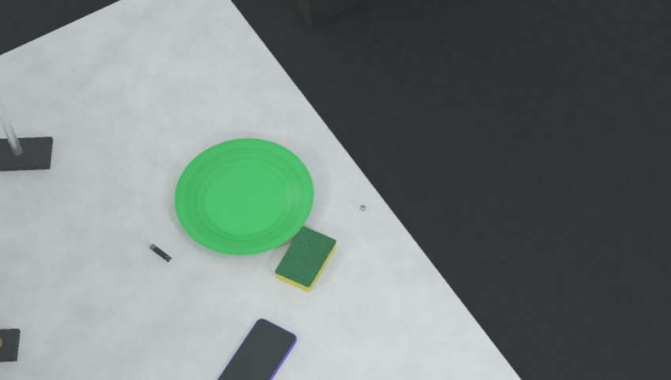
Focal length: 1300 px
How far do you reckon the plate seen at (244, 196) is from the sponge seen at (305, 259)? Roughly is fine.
That's roughly 0.2 m.
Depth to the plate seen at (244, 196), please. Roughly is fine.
2.3 m or so.
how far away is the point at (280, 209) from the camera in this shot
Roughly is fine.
Roughly 2.3 m.
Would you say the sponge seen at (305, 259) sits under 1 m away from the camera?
No
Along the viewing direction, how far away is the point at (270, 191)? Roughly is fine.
2.3 m, roughly.
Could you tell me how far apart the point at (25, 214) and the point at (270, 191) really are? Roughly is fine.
Best guess: 0.4 m.
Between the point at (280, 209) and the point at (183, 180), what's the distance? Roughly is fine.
Approximately 0.2 m.
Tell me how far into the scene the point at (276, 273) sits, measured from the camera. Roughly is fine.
Its depth is about 2.2 m.
